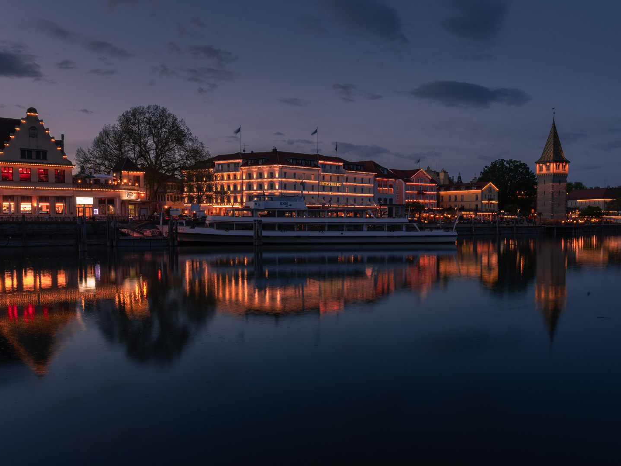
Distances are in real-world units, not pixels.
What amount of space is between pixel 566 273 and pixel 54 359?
30.1m

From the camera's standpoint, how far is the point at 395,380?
10.5 m

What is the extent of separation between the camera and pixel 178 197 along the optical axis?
7272 cm

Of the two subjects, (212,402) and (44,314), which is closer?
(212,402)

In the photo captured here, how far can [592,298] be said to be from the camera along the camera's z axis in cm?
2167

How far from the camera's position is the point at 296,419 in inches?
334

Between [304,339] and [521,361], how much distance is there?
5752 millimetres

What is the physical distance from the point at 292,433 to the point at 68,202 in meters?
55.8

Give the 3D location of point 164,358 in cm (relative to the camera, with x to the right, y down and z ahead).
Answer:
(-366, 314, 1189)

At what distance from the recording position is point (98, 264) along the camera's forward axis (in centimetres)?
3315

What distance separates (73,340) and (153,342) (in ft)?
7.50

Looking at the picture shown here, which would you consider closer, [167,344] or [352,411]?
[352,411]

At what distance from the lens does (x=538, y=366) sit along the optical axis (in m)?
11.6

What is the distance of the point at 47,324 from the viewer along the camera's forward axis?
15320mm

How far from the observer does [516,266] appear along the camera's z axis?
1395 inches

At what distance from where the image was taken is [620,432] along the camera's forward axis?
8173 millimetres

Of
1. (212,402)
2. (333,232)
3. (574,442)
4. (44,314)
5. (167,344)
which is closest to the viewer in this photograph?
(574,442)

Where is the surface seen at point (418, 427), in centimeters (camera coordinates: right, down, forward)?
(187, 337, 823)

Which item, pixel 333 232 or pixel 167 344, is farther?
pixel 333 232

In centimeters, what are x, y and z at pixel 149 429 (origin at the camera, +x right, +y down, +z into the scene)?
(-276, 335, 812)

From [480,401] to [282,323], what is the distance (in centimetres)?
763

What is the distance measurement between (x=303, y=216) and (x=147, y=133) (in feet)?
74.0

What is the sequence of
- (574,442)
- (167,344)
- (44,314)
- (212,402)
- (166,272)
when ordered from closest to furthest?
(574,442) → (212,402) → (167,344) → (44,314) → (166,272)
